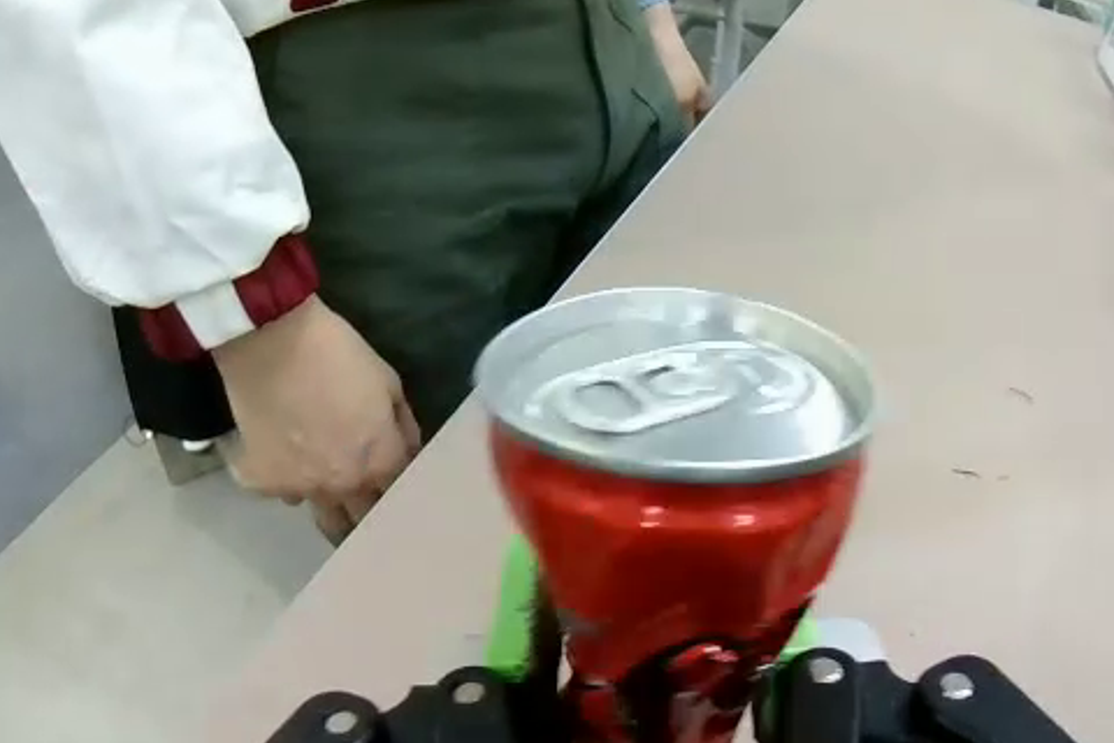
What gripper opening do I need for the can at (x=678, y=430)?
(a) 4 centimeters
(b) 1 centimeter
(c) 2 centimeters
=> a
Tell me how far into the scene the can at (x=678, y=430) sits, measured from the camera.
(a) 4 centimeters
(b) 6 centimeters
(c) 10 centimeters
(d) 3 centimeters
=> c
